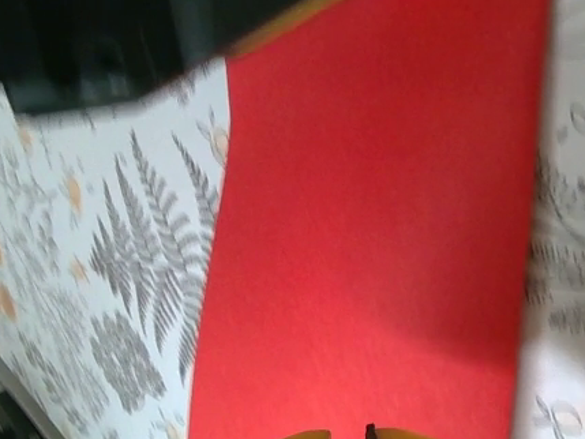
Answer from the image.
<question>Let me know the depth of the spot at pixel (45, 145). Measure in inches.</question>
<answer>I'd say 10.9 inches.</answer>
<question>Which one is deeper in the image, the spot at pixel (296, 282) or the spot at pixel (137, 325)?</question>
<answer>Looks like the spot at pixel (137, 325).</answer>
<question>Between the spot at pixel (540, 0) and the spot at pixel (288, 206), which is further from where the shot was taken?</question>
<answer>The spot at pixel (288, 206) is deeper.</answer>
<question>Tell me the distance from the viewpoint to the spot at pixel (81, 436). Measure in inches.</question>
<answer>Somewhere near 13.7 inches.</answer>
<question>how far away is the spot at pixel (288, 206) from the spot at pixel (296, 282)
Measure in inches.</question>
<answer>Close to 0.9 inches.</answer>
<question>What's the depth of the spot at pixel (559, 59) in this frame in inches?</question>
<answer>Depth: 3.5 inches.</answer>
